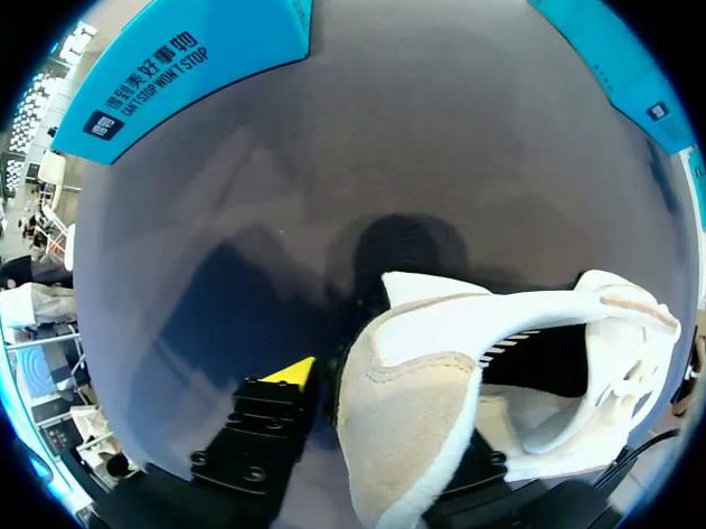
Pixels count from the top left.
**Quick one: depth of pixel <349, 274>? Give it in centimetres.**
14.9 centimetres.

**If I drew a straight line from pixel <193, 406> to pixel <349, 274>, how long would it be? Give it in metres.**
0.214 metres.

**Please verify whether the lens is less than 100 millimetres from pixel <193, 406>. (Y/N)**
N.

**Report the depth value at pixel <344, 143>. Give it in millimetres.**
149 millimetres.

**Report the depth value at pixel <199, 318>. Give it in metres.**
0.165 metres.

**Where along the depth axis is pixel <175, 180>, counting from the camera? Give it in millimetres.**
171 millimetres.

